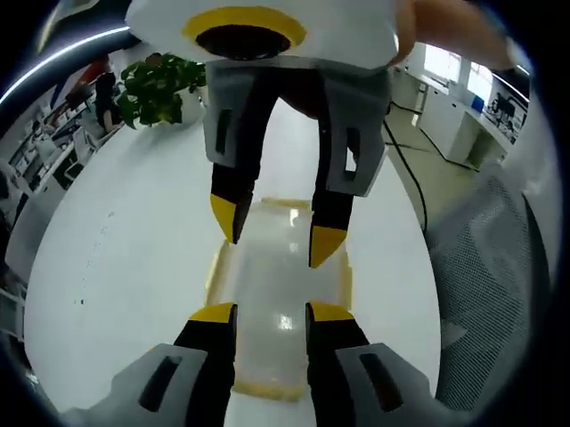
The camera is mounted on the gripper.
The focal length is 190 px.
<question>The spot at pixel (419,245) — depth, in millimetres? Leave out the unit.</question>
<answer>222</answer>
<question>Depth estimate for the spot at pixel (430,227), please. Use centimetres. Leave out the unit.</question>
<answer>22.8</answer>
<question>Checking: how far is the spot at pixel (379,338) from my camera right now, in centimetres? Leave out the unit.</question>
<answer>15.9</answer>
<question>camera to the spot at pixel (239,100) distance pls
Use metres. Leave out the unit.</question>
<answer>0.081</answer>
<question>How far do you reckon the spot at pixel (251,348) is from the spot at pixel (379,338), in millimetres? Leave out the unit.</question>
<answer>145</answer>
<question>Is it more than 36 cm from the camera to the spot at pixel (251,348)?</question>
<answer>No</answer>
